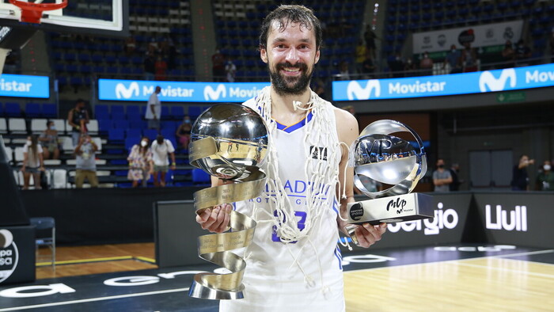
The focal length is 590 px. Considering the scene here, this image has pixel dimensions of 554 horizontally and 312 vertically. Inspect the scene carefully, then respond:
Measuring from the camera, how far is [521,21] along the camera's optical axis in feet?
65.9

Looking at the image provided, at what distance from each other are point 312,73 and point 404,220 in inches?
26.0

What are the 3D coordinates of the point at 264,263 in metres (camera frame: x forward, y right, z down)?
(2.15, -0.04, 0.39)

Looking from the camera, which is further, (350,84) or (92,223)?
(350,84)

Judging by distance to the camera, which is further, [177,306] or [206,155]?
[177,306]

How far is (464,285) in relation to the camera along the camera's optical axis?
6547mm

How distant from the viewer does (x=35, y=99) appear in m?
15.5

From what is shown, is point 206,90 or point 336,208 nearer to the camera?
point 336,208

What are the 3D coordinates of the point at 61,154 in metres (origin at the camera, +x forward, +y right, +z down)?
(13.41, -4.89, -0.03)

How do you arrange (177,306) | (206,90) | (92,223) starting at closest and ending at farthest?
(177,306)
(92,223)
(206,90)

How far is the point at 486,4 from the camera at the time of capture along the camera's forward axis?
21625mm

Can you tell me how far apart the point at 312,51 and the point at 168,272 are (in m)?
6.20

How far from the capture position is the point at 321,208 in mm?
2166

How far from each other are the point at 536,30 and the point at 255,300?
64.5ft

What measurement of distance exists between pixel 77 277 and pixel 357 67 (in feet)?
44.5

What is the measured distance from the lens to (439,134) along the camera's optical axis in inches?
769

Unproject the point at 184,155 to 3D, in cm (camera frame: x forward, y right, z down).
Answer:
(1477, -232, -1)

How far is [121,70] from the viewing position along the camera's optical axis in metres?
18.9

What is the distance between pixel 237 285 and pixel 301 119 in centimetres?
71

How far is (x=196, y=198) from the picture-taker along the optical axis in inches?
71.2

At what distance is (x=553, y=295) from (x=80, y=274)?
18.6ft

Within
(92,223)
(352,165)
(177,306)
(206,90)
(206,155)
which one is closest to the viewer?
(206,155)

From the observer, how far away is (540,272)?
7.36m
